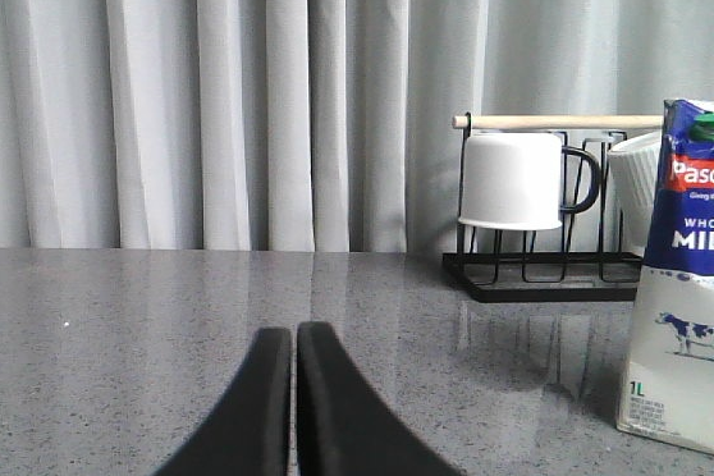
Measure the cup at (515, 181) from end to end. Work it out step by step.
Real size ≈ 12.7 cm
Opposite edges: (463, 180), (598, 183)
Apparent size = sqrt((598 - 463)^2 + (183 - 180)^2) = 135 px
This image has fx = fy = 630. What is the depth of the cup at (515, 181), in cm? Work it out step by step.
Depth = focal length * real size / apparent size = 630 * 12.7 / 135 = 59.3 cm
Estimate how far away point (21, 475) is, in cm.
34.1
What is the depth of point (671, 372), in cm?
36.5
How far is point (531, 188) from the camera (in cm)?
58.0
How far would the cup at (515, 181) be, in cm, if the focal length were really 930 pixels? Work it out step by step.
Depth = focal length * real size / apparent size = 930 * 12.7 / 135 = 87.5 cm
